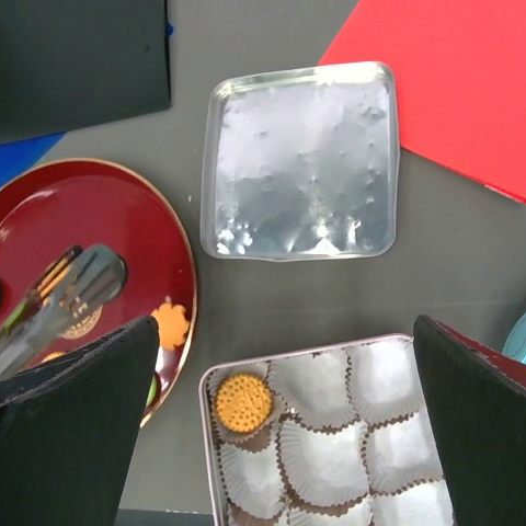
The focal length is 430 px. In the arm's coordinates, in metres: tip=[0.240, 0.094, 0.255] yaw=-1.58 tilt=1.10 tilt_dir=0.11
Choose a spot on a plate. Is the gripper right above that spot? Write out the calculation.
Plate: pixel (72, 202)
Where the gripper would land: (347, 342)
Gap right in the picture ≈ -0.299 m
Gap up in the picture ≈ 0.153 m
Picture right, in the arm's axes = (cos(yaw), sin(yaw)) = (cos(-1.58), sin(-1.58)) = (-0.009, -1.000)
Picture up, in the arm's axes = (-sin(yaw), cos(yaw)) = (1.000, -0.009)
Move = gap right × picture right + gap up × picture up = -0.299 × (-0.009, -1.000) + 0.153 × (1.000, -0.009) = (0.156, 0.298) m
New position = tip + move = (0.240, 0.094) + (0.156, 0.298) = (0.396, 0.392) m
Distance to move = √(0.156² + 0.298²) = 0.336 m
Lined up (within 0.02 m)? 0.336 ≥ 0.02, so no
